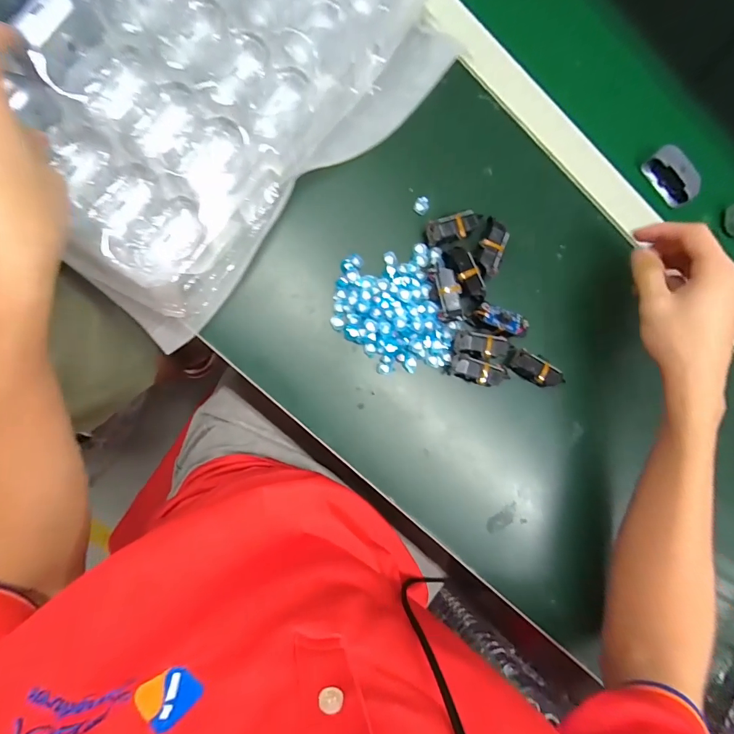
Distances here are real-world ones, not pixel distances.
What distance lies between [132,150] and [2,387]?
0.185 m

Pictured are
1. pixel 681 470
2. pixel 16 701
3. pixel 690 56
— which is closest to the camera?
pixel 16 701

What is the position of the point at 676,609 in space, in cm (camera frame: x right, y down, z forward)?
(23.9, 18.7, 30.5)

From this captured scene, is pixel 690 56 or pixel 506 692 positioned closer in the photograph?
pixel 506 692

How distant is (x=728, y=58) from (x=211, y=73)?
0.636 meters

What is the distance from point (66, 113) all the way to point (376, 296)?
25.8cm

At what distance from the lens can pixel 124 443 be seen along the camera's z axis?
3.036 feet

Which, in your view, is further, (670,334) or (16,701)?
(670,334)

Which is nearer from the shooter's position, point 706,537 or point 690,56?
point 706,537

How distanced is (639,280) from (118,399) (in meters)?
0.658

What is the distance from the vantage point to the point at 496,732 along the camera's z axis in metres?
0.234

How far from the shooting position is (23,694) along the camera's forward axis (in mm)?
164

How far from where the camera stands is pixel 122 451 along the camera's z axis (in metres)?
0.924

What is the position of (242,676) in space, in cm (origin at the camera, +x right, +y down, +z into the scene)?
(-6.0, 14.9, 19.0)

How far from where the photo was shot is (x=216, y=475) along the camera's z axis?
0.436 meters

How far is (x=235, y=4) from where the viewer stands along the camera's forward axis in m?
0.300

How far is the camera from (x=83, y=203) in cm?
28.0

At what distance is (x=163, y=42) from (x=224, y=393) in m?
0.339

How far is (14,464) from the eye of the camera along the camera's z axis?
0.229m

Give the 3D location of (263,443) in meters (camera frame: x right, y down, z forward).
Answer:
(-0.123, 0.091, 0.468)

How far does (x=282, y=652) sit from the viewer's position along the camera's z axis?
0.211 m

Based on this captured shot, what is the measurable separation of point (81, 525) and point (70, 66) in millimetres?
317

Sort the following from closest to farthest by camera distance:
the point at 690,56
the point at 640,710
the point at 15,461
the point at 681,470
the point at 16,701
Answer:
the point at 16,701 → the point at 15,461 → the point at 640,710 → the point at 681,470 → the point at 690,56
